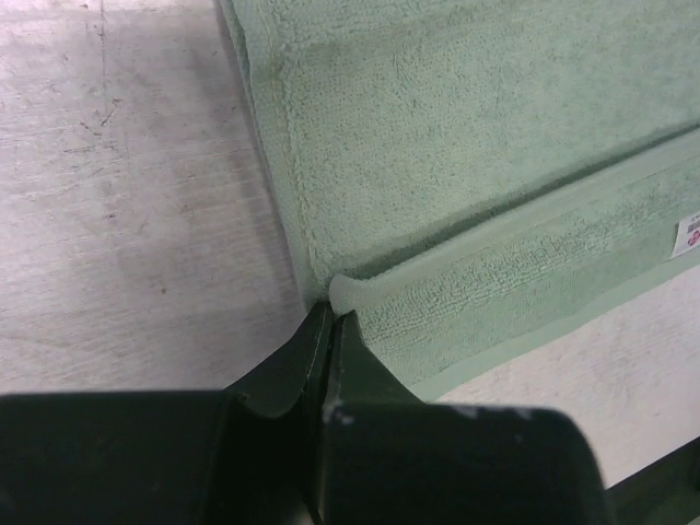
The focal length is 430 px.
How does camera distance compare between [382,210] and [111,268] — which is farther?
[382,210]

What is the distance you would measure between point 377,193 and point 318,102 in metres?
0.036

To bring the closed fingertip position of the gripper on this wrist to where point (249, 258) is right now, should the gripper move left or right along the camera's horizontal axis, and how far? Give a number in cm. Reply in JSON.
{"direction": "left", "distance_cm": 2.6}

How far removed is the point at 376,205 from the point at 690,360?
0.275 metres

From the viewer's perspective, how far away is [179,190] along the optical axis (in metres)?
0.121

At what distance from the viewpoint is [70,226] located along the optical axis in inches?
4.47

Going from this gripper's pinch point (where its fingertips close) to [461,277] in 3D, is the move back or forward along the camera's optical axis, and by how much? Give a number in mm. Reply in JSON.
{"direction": "forward", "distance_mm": 25}

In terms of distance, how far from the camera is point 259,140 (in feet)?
0.408

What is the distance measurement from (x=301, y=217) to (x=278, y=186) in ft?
0.042

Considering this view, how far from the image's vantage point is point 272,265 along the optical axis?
0.462ft

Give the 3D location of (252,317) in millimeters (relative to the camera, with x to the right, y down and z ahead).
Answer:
(-32, 17, 145)

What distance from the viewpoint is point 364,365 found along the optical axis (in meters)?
0.091

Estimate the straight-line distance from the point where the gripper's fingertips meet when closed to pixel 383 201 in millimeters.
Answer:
43

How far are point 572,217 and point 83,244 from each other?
185 mm

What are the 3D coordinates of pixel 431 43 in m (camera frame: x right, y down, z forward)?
(0.026, -0.070, 0.133)

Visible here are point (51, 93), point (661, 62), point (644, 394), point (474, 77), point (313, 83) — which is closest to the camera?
point (51, 93)

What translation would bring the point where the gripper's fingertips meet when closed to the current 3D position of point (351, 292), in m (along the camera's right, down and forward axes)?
(0.006, -0.008, 0.003)

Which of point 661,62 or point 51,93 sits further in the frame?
point 661,62

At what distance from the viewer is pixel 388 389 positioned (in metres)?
0.079

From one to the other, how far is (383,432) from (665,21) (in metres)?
0.211

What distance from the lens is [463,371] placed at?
0.654 feet

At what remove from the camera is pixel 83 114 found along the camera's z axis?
0.105 metres

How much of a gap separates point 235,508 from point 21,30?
4.43 inches

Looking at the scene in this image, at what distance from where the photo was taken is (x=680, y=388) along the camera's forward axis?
0.298 metres

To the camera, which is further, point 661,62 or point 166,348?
point 661,62

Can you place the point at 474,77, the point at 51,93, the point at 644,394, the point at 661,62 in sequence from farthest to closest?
the point at 644,394, the point at 661,62, the point at 474,77, the point at 51,93

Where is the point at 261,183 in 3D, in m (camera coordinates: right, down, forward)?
(-0.026, -0.025, 0.129)
